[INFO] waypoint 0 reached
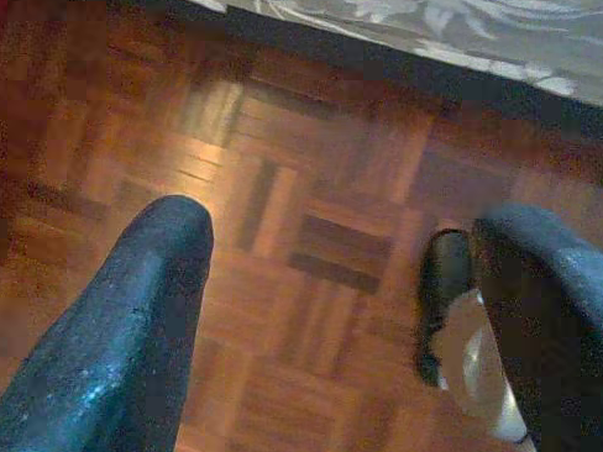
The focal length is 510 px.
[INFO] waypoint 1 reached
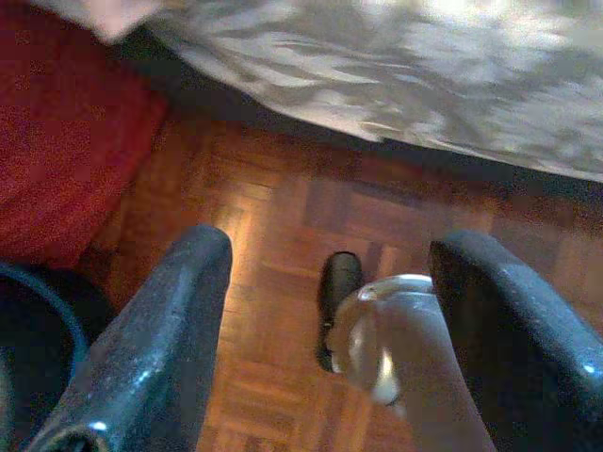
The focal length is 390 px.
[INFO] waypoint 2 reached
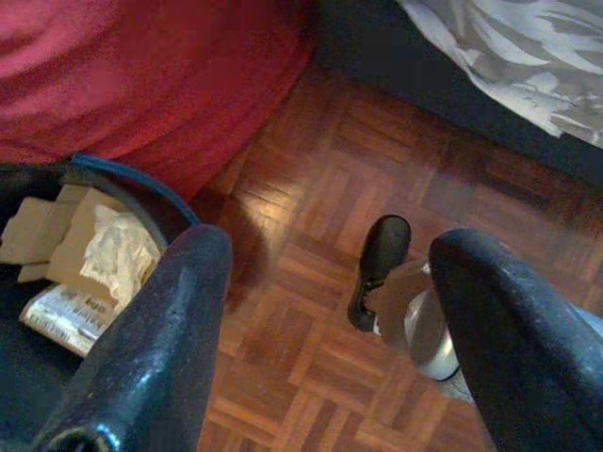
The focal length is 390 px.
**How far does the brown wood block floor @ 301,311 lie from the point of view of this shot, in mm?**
The brown wood block floor @ 301,311 appears at a camera distance of 662mm.

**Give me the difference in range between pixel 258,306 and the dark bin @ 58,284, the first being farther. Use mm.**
Measured from the camera, pixel 258,306 sits behind the dark bin @ 58,284 by 140mm.

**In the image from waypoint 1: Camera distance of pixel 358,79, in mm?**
From the look of it, pixel 358,79 is 347mm from the camera.

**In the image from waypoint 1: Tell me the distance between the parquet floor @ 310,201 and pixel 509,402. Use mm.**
Taking depth into account, the parquet floor @ 310,201 and pixel 509,402 are 604mm apart.

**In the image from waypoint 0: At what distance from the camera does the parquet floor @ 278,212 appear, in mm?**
The camera depth at the parquet floor @ 278,212 is 665mm.

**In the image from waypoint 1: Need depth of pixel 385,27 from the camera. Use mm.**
The distance between the camera and pixel 385,27 comes out to 274mm.

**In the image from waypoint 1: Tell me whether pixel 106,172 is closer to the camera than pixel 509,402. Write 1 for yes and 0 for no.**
0

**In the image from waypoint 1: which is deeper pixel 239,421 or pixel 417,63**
Between pixel 239,421 and pixel 417,63, the object deeper in the scene is pixel 239,421.

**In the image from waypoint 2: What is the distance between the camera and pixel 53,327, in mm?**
The picture puts pixel 53,327 at a depth of 492mm.

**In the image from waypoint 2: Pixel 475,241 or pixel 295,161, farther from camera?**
Between pixel 475,241 and pixel 295,161, the object deeper in the scene is pixel 295,161.

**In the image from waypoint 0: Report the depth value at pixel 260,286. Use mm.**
From where the picture was taken, pixel 260,286 is about 670mm away.

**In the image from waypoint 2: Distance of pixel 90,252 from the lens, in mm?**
The camera is separated from pixel 90,252 by 507mm.

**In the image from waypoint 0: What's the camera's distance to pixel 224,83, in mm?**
The estimated depth of pixel 224,83 from the camera is 657mm.

